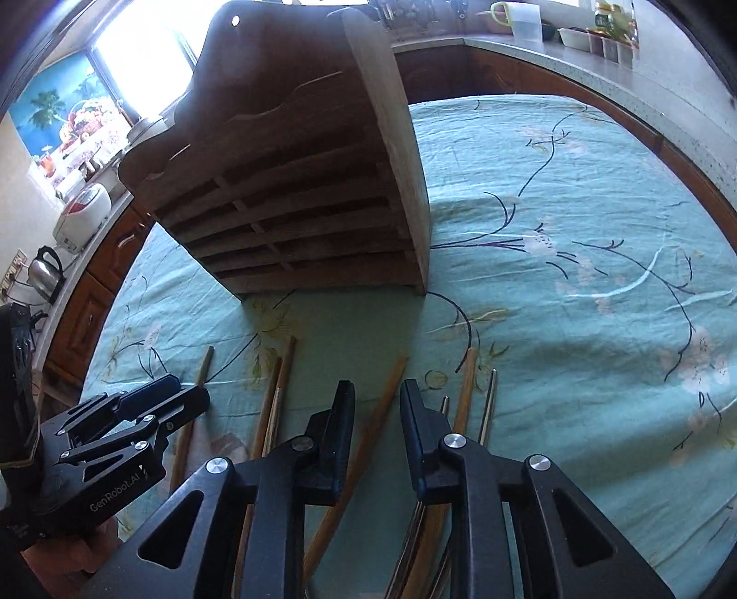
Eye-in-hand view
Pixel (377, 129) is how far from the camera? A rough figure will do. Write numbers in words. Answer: seven centimetres
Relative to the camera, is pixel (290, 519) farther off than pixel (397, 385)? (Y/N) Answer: N
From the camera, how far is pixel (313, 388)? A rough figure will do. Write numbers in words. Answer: thirteen centimetres
